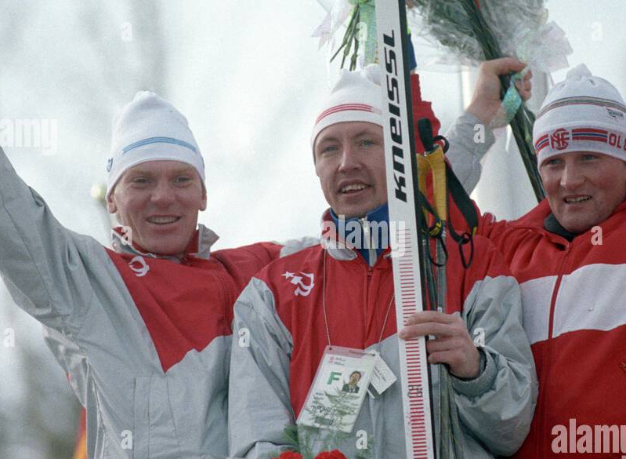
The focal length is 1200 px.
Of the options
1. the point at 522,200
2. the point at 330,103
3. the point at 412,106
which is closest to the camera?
the point at 412,106

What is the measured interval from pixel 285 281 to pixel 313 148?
0.43 meters

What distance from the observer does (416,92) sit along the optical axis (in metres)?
3.57

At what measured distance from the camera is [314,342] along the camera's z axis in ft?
10.4

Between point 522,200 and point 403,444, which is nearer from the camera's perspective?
point 403,444

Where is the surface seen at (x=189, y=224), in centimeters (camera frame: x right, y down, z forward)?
(-37, -1, 360)

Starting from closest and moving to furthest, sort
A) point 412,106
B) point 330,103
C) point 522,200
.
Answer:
point 412,106 → point 330,103 → point 522,200

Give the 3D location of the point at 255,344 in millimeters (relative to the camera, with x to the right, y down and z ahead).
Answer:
(-155, 306, 3199)

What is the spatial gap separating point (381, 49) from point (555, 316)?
2.96 ft

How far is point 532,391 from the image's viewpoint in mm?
3017

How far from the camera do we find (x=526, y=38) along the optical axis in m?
3.90

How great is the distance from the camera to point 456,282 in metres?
3.16

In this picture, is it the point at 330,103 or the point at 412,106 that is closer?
the point at 412,106

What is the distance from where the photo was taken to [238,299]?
11.0 ft

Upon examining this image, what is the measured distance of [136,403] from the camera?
3232mm

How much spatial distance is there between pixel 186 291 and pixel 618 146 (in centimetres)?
131

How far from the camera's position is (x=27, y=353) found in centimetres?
1101

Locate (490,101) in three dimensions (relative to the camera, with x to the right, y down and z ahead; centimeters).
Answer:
(56, -41, 380)

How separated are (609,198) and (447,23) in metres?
0.83

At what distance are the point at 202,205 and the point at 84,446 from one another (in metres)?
1.07

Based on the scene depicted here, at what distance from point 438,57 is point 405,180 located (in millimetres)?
1179

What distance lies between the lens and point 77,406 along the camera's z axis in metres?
11.9

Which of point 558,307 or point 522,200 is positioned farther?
point 522,200
